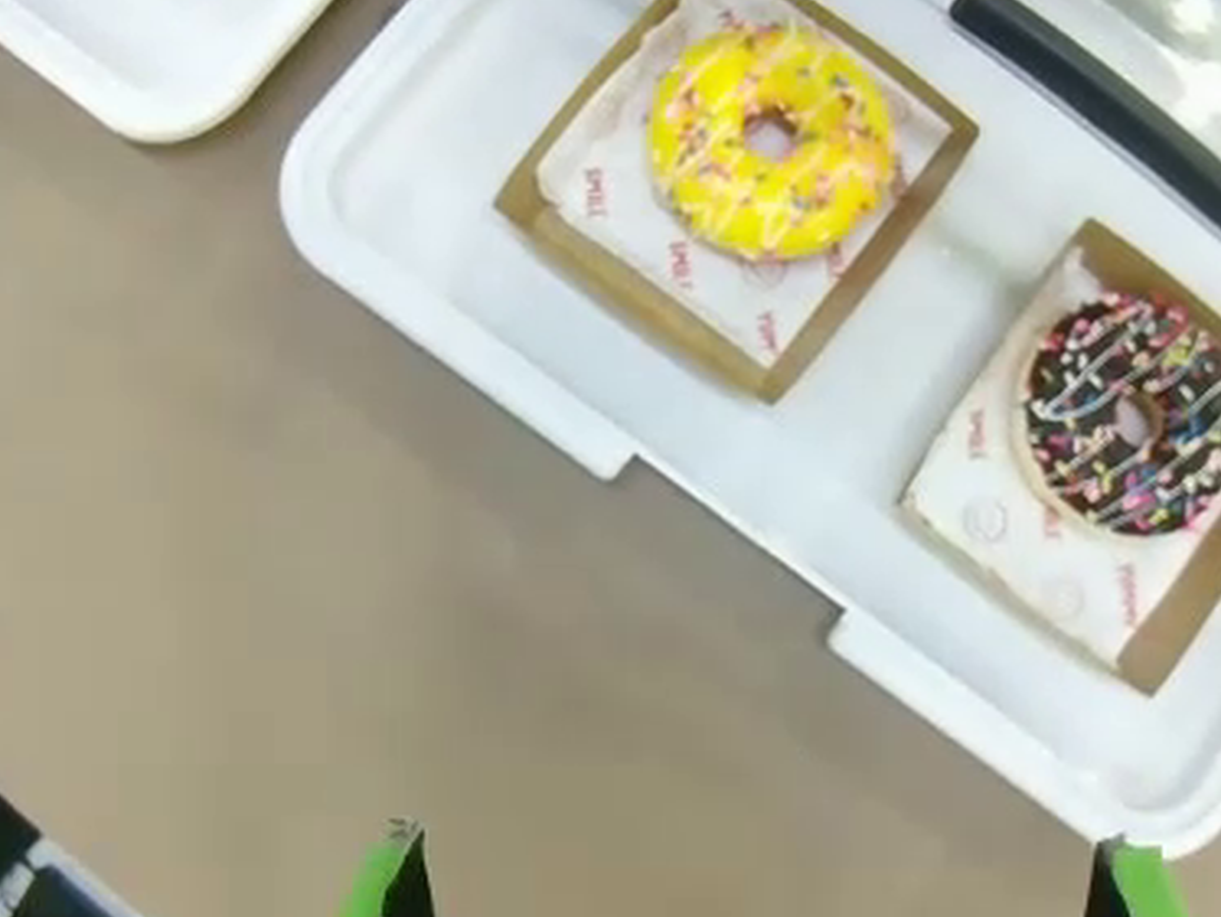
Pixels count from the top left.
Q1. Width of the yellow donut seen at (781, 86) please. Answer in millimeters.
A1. 92 millimeters

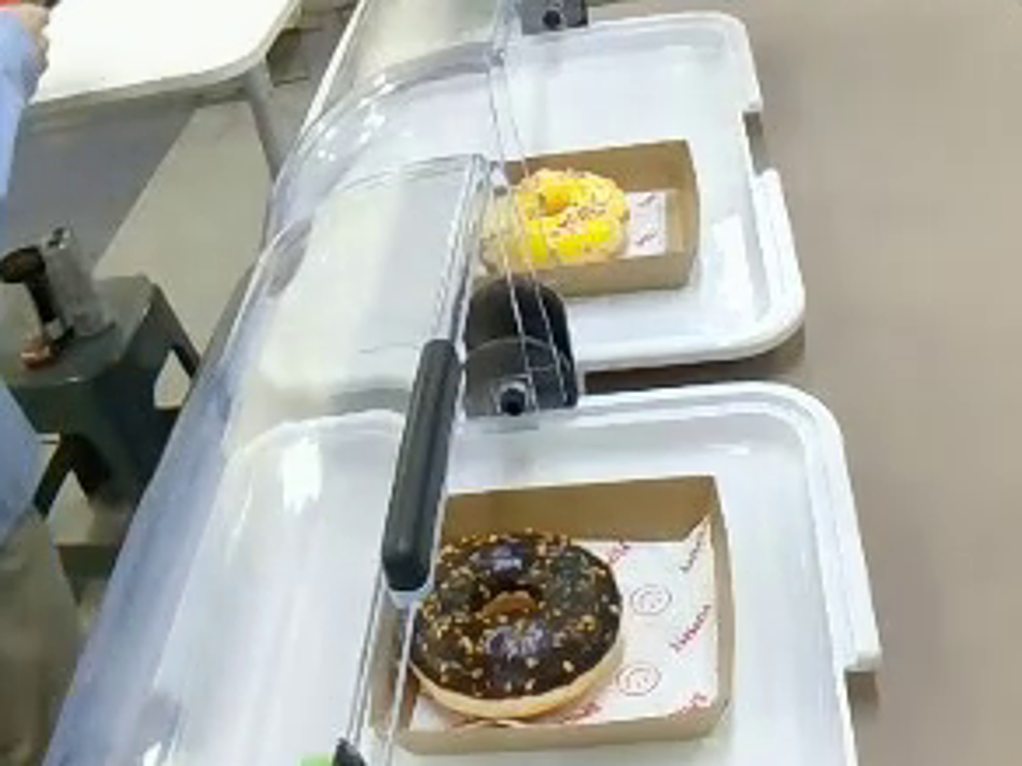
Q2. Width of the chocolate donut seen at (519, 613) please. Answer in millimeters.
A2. 83 millimeters

